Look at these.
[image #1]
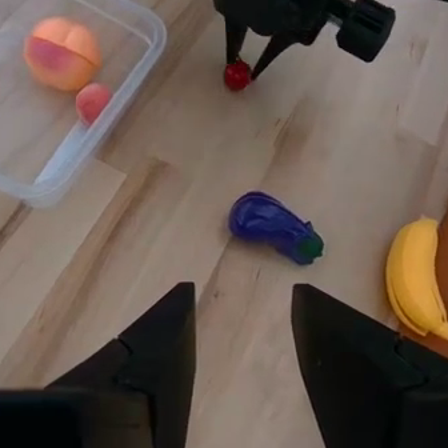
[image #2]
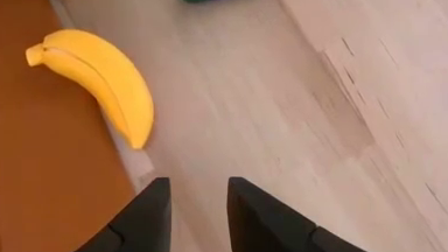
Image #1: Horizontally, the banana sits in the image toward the right.
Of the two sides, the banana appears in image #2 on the left.
